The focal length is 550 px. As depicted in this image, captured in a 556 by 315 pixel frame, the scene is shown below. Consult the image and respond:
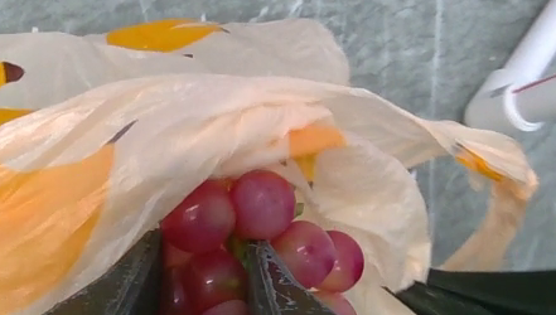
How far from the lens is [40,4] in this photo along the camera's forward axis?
0.305 m

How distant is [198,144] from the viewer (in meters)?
0.149

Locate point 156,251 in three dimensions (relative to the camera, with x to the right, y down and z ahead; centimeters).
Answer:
(-2.8, 2.2, 12.5)

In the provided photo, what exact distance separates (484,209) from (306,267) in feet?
0.930

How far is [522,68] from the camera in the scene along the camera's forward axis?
0.391 meters

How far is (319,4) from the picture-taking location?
37.3 centimetres

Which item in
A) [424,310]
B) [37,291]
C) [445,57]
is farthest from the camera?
[445,57]

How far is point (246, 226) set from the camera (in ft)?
0.480

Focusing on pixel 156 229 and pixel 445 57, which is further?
pixel 445 57

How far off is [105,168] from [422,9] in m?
0.318

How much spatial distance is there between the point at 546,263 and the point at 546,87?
0.471 feet

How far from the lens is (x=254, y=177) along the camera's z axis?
0.496 feet

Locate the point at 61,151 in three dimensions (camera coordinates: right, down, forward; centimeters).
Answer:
(-6.0, -0.2, 14.7)

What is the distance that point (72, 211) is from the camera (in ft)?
0.467

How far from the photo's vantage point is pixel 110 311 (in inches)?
3.39

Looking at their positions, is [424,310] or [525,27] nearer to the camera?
[424,310]

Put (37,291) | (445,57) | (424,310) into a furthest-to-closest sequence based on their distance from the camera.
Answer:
(445,57), (424,310), (37,291)

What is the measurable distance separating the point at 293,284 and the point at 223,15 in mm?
270

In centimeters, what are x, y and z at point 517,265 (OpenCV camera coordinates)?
(16.8, 7.7, 39.5)

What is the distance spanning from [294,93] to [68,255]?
0.079 metres

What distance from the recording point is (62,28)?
30.7 centimetres

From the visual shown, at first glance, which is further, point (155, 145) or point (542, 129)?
point (542, 129)

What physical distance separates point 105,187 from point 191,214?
25 millimetres
